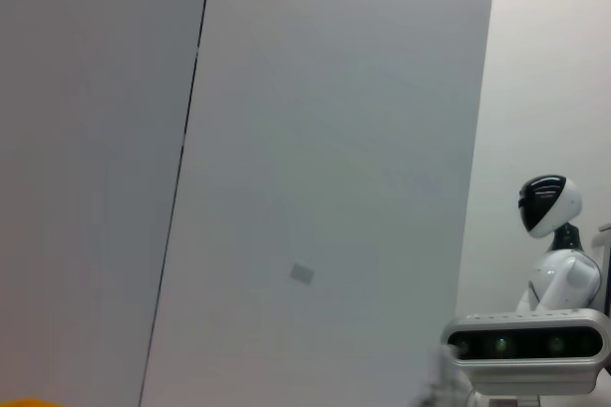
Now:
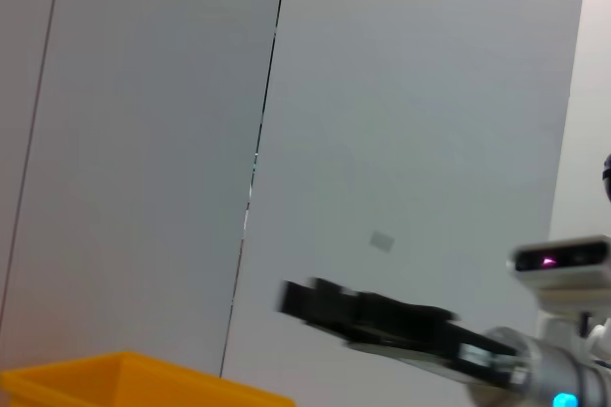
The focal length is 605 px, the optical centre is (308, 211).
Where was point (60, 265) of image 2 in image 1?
out of view
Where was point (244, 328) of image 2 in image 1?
[162, 366]
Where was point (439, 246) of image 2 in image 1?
[356, 278]
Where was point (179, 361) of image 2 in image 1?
[90, 404]
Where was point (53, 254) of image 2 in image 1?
out of view
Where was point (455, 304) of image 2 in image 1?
[372, 335]
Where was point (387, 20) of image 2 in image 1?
[304, 57]
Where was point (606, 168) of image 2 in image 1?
[521, 197]
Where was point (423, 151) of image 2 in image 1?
[340, 184]
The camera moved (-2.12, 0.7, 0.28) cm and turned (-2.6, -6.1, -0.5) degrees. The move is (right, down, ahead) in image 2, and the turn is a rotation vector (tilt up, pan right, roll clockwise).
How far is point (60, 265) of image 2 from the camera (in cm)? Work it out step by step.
Same point in image 1: out of view, so can't triangulate
Depth: about 53.5 cm
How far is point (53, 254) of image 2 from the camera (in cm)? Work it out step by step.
Same point in image 1: out of view, so can't triangulate
Depth: about 52.5 cm
